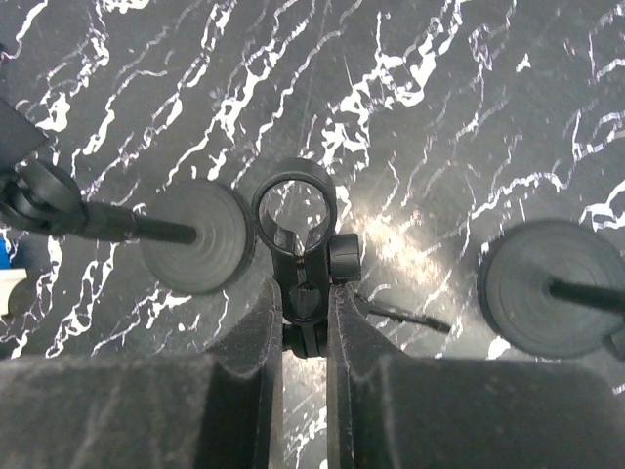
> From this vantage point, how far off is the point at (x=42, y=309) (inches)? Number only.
15.4
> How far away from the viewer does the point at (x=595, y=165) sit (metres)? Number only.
0.320
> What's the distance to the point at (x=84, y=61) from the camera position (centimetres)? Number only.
39.3
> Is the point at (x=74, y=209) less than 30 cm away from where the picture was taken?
yes
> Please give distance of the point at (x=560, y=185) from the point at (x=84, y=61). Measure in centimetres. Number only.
47.4
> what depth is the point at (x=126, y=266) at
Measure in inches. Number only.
14.9
